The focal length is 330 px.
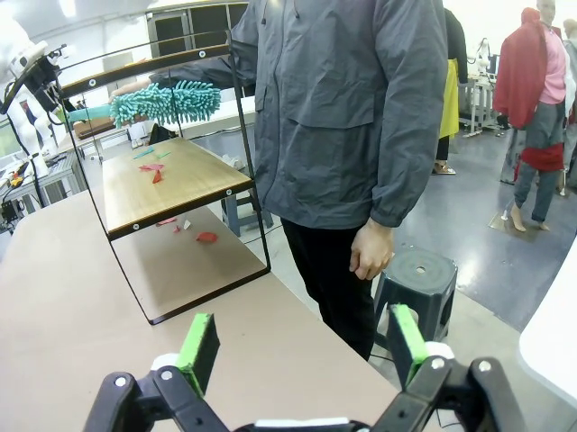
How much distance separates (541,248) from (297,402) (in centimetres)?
203.3

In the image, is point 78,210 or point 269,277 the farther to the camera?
point 78,210

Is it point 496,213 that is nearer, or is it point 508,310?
point 508,310

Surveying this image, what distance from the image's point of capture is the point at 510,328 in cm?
118.6

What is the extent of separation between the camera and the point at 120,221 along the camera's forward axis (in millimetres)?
389

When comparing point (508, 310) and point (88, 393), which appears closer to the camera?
point (88, 393)

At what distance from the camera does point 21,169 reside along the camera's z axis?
1.983 meters

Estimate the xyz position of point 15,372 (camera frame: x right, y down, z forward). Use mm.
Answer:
(-450, 247, 378)

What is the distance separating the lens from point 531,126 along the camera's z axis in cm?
145.5

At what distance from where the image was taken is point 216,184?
0.454m

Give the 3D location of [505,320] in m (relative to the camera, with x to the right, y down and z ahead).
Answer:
(1.037, 0.444, 1.246)

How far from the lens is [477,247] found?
1.761 m

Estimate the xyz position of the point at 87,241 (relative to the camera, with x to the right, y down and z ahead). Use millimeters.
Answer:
(-520, 42, 772)

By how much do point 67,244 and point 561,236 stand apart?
2.600 m

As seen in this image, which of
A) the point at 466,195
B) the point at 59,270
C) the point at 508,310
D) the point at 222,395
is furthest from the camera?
the point at 466,195

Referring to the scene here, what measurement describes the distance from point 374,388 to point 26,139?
2496 millimetres

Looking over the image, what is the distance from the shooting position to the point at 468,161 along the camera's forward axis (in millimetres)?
2869

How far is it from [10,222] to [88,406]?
2523mm

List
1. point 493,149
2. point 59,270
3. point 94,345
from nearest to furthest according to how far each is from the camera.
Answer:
point 94,345 < point 59,270 < point 493,149

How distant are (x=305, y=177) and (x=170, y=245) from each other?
31.1 cm

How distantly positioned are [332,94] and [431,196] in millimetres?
2175

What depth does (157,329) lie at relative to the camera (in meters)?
0.444

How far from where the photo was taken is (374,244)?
561mm
